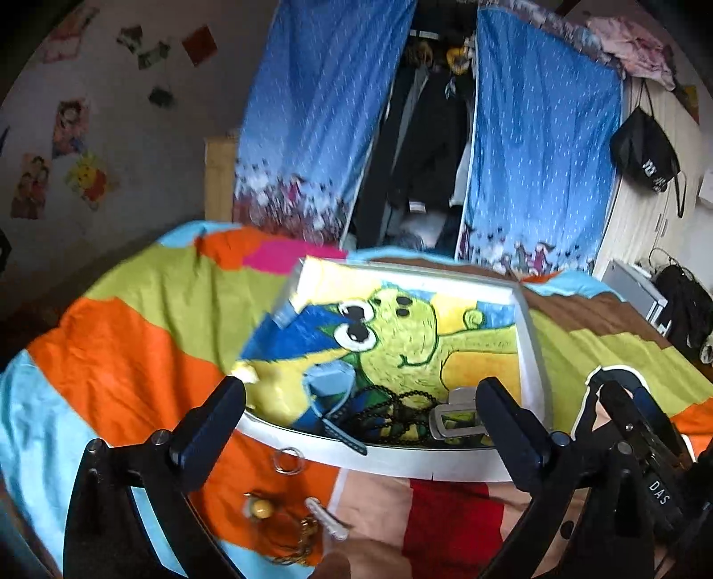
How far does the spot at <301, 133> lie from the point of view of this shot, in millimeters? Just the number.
959
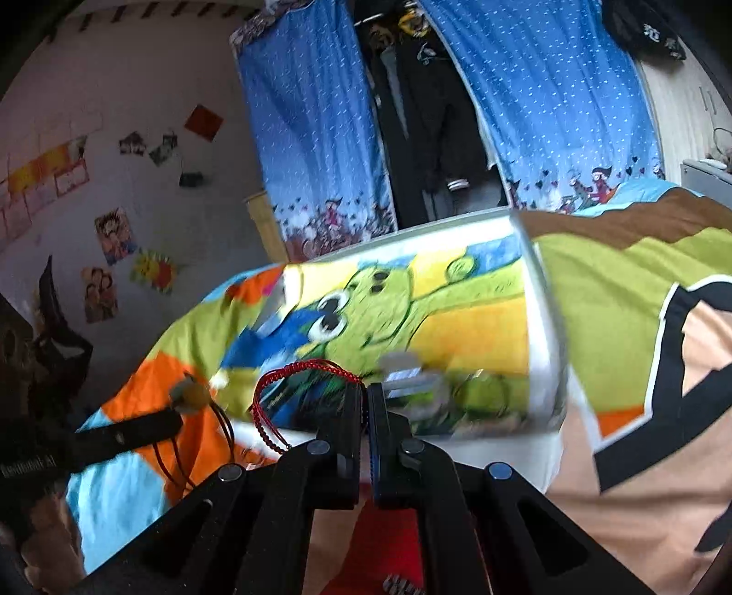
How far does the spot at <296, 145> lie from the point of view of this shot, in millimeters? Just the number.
1093
